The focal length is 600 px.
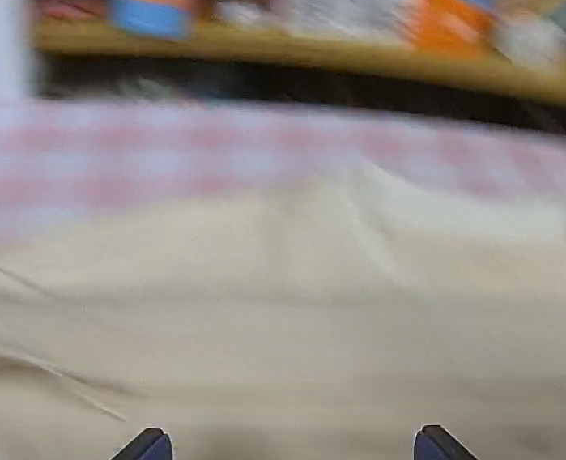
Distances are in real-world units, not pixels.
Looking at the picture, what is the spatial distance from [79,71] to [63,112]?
5.6cm

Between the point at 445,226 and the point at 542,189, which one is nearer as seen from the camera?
the point at 445,226

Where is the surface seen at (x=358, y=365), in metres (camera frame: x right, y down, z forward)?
(0.031, 0.055, 0.242)

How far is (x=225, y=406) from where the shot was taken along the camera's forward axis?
0.218 metres

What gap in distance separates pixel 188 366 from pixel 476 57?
32.0 cm

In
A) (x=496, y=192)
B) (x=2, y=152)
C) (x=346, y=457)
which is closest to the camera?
(x=346, y=457)

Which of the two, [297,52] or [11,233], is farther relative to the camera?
[297,52]

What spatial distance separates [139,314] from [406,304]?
12.0cm

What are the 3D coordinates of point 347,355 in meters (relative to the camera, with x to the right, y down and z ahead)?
(0.027, 0.052, 0.246)

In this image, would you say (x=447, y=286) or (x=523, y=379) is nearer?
(x=523, y=379)

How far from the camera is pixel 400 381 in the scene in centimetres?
23.9

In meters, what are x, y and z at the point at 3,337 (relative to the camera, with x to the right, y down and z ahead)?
(-0.115, 0.042, 0.228)

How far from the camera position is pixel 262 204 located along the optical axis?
318mm

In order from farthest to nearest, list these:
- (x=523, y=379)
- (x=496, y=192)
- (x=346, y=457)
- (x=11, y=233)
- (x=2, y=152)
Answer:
1. (x=496, y=192)
2. (x=2, y=152)
3. (x=11, y=233)
4. (x=523, y=379)
5. (x=346, y=457)

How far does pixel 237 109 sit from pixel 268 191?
0.092 metres

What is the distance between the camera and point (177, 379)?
0.739 ft

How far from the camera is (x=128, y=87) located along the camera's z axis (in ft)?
1.402

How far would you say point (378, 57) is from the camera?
402 millimetres

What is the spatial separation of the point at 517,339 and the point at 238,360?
0.131m

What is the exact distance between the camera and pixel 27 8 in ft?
1.233

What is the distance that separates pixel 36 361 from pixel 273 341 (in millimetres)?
97

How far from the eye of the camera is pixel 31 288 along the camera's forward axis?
0.250 meters

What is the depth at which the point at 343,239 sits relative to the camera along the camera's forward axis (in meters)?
0.305
